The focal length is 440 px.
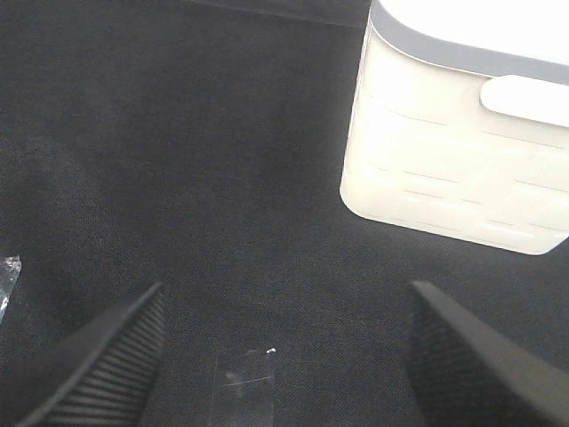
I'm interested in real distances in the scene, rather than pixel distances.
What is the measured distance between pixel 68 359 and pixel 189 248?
33.2 cm

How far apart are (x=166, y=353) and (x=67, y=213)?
166 millimetres

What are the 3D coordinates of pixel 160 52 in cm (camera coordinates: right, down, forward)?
(-16.1, -18.8, 58.0)

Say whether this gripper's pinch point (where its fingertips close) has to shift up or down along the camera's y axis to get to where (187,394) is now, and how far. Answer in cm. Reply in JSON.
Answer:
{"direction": "down", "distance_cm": 11.4}

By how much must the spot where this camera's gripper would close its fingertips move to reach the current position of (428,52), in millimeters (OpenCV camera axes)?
(89, -122, 158)

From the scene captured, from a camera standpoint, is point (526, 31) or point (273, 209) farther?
point (273, 209)

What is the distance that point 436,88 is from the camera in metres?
0.30

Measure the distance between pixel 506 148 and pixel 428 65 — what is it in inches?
3.69

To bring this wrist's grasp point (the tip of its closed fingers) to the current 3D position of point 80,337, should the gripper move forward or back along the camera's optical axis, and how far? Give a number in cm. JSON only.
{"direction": "back", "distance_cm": 3.4}

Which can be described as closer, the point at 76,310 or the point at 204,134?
the point at 76,310

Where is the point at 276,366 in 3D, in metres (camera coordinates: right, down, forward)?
(-0.006, 0.132, 0.351)

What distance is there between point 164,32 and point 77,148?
230 millimetres

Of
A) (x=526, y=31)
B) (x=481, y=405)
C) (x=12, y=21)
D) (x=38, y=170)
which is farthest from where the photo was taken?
(x=12, y=21)

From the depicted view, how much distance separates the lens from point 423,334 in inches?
4.17

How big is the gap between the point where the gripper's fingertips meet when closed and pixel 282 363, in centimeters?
25.2

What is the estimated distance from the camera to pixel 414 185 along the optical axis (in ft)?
1.27

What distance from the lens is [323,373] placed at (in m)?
0.35

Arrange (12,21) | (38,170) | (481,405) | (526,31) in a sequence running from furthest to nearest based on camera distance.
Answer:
1. (12,21)
2. (38,170)
3. (526,31)
4. (481,405)

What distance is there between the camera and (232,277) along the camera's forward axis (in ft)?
1.29

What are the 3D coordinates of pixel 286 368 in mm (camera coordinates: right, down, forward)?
(2, 134, 350)

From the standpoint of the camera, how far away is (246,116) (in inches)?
20.65

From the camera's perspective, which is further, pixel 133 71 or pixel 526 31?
pixel 133 71

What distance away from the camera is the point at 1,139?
46.2cm

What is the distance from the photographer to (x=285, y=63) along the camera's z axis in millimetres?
597

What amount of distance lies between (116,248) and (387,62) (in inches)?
10.85

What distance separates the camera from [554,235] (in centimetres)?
39.6

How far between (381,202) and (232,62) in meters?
0.29
